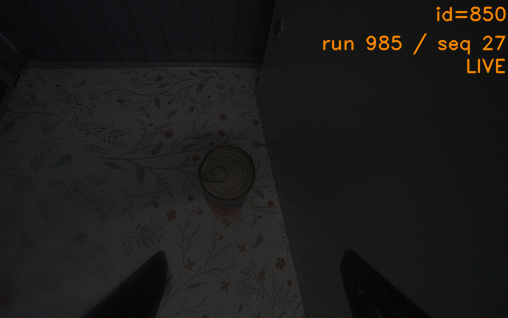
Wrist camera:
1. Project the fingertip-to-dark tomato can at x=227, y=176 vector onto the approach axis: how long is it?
I'd say 0.138m.
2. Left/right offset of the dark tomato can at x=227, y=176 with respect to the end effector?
0.033m left, roughly.
